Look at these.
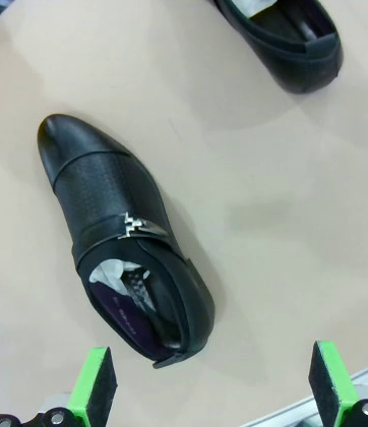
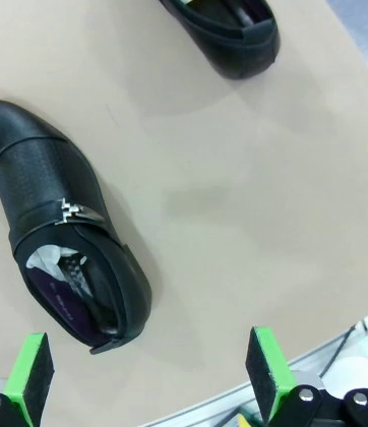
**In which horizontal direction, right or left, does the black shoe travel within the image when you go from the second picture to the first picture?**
right

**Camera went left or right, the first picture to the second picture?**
right

